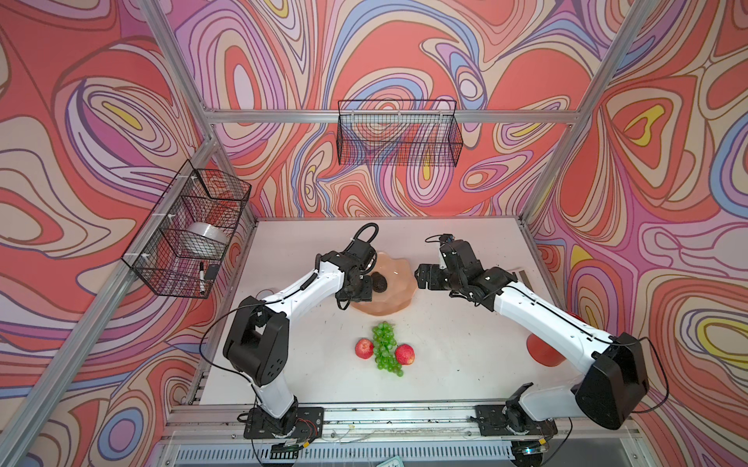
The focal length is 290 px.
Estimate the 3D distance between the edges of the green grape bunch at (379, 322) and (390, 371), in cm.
13.9
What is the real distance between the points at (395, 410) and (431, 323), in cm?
28.2
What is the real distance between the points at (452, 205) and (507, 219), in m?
0.264
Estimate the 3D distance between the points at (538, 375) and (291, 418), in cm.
68.9
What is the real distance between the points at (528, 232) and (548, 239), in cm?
14.1
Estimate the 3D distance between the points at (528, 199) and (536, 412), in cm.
88.3
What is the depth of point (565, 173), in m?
1.033
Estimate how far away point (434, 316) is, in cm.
94.9
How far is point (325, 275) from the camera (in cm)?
58.8
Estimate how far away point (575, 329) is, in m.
0.467
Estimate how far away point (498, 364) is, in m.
0.858
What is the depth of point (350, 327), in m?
0.922
